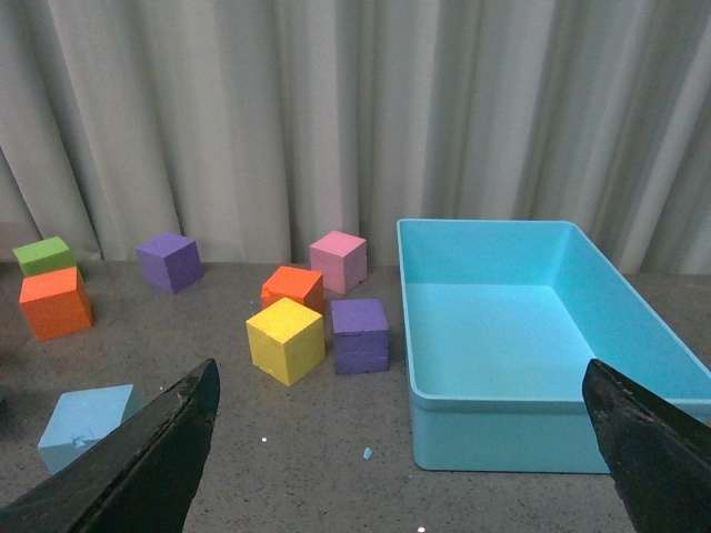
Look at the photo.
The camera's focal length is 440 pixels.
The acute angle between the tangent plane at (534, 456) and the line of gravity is 7°.
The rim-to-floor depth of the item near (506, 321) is 96 mm.
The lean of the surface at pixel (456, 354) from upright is 89°.
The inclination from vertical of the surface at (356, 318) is 88°.
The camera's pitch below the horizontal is 29°.
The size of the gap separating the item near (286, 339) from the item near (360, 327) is 10 mm.
